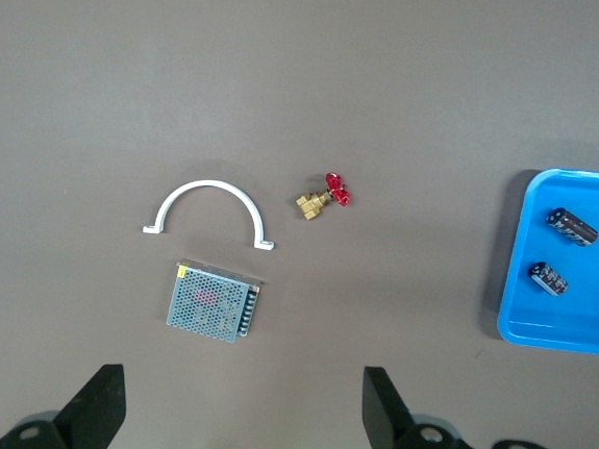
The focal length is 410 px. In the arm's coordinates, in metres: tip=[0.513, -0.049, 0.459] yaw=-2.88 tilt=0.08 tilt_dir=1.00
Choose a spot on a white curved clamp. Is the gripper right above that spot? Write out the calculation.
White curved clamp: pixel (261, 244)
Going straight down, the gripper lands at: (279, 233)
Offset right in the picture ≈ -0.026 m
Offset up in the picture ≈ -0.013 m
Picture right, in the arm's axes = (cos(yaw), sin(yaw)) = (cos(-2.88), sin(-2.88)) = (-0.966, -0.259)
Picture up, in the arm's axes = (-sin(yaw), cos(yaw)) = (0.259, -0.966)
Move = offset right · picture right + offset up · picture up = -0.026 · (-0.966, -0.259) + (-0.013) · (0.259, -0.966) = (0.022, 0.019) m
Target = tip + move = (0.513, -0.049) + (0.022, 0.019) = (0.535, -0.030) m
Distance to move = √(0.022² + 0.019²) = 0.029 m
Lined up (within 0.02 m)? 0.029 ≥ 0.02, so no
